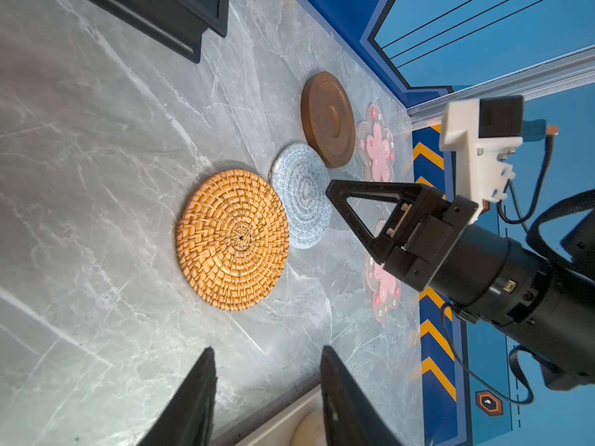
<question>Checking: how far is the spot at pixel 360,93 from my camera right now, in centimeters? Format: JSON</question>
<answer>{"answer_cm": 40.6}</answer>
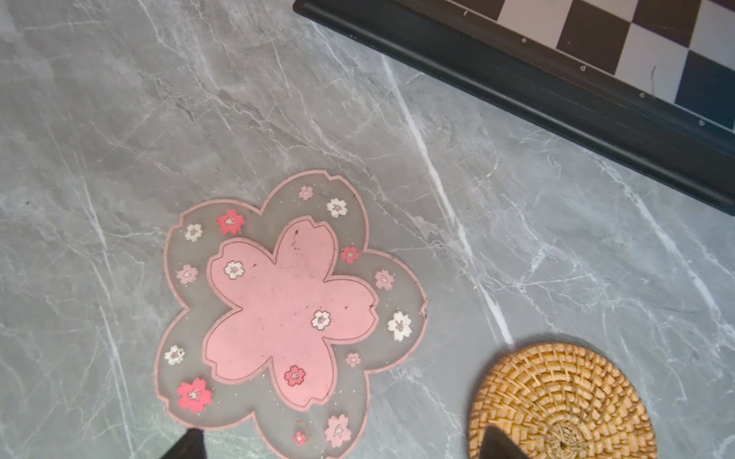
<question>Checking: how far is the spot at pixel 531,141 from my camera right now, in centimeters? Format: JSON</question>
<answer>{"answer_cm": 23.4}</answer>
